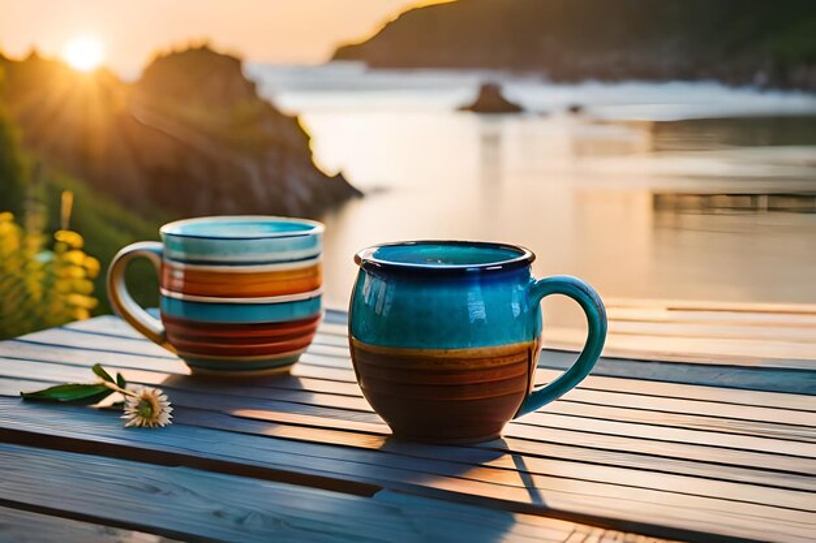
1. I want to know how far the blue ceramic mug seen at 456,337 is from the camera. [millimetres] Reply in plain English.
Measured from the camera, the blue ceramic mug seen at 456,337 is 830 mm away.
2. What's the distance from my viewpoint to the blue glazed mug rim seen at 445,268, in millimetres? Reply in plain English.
In camera coordinates, the blue glazed mug rim seen at 445,268 has a depth of 831 mm.
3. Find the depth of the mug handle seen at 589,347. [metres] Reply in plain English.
The mug handle seen at 589,347 has a depth from the camera of 0.850 m.
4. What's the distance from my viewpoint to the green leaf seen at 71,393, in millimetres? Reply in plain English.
The range from the camera to the green leaf seen at 71,393 is 938 mm.
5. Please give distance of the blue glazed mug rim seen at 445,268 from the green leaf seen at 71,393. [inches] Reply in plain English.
The actual distance between the blue glazed mug rim seen at 445,268 and the green leaf seen at 71,393 is close to 9.3 in.
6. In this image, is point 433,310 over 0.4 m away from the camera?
yep
